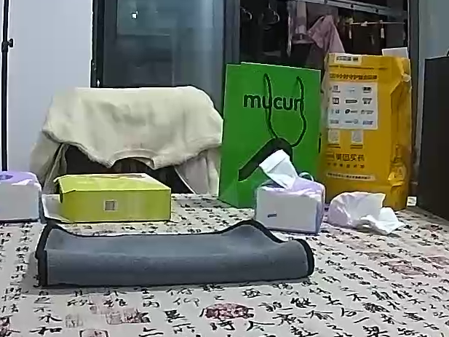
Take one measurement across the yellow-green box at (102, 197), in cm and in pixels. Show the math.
Actual size: about 17.5 cm
Endpoints: (59, 199), (171, 196)
Size in pixels = sqrt((171 - 59)^2 + (199 - 196)^2) = 112 px
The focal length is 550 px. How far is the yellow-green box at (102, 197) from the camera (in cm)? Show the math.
Distance = focal length * actual size / size in pixels = 550 * 17.5 / 112 = 85.9 cm
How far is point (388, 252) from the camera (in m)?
0.695
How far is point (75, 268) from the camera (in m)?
0.524
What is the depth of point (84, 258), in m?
0.530
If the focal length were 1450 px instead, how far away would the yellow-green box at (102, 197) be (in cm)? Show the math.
Distance = focal length * actual size / size in pixels = 1450 * 17.5 / 112 = 226.6 cm
